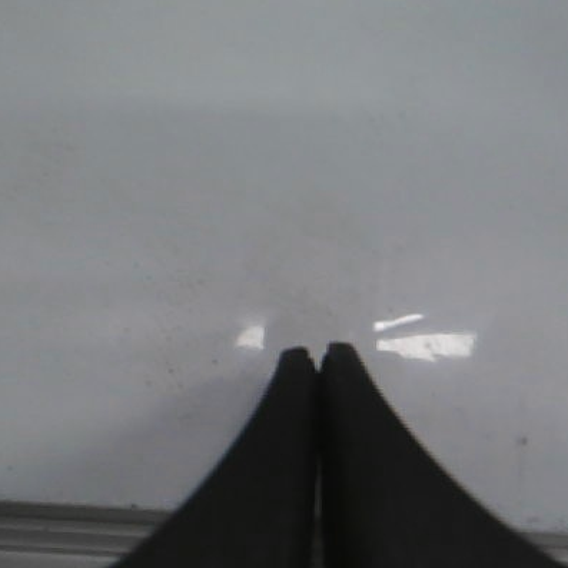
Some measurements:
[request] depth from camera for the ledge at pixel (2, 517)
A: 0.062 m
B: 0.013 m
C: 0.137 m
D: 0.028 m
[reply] C: 0.137 m
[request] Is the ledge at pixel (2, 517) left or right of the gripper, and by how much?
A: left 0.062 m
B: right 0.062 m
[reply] A: left 0.062 m
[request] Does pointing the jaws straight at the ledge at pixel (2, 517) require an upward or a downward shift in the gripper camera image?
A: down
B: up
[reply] A: down
